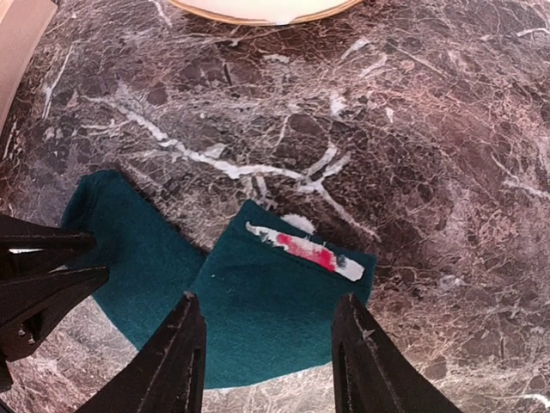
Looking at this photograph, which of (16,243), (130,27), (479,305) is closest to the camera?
(16,243)

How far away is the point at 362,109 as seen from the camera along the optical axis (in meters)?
0.154

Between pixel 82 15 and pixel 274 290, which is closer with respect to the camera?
pixel 274 290

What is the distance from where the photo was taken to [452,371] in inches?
5.41

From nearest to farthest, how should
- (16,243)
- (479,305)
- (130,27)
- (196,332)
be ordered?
(196,332), (16,243), (479,305), (130,27)

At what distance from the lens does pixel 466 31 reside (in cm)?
14.3

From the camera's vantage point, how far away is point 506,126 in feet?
0.450

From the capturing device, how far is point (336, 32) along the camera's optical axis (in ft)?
0.518

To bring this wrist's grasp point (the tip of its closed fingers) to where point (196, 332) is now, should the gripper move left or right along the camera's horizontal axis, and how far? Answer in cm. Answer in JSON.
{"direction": "left", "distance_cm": 2.0}

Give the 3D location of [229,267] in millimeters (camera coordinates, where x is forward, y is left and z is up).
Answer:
(141, 18, -29)

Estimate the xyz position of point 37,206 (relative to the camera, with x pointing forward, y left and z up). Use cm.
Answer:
(19.3, 19.0, 0.0)

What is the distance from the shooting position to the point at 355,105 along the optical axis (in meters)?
0.155

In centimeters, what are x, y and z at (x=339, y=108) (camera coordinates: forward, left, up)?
(15.6, -4.1, 5.5)

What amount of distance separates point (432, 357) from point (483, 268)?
0.199ft

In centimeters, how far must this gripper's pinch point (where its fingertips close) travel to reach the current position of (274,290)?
5.9

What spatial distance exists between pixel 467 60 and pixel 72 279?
265mm

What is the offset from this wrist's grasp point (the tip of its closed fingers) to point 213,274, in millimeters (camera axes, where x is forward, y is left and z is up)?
(60, 27, -3)

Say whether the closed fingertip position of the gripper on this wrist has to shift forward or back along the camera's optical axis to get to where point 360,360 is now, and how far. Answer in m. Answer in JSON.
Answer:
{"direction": "back", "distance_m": 0.024}

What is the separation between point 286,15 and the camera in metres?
0.139

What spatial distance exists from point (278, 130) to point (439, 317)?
143mm

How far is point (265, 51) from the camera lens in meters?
0.165

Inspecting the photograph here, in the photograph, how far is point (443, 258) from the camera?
14.3cm

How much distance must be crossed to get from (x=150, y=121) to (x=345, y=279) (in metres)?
0.150

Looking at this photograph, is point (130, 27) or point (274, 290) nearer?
point (274, 290)

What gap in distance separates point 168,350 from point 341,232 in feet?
0.388

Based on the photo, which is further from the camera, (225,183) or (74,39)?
(74,39)

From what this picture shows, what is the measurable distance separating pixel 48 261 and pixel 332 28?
0.226m
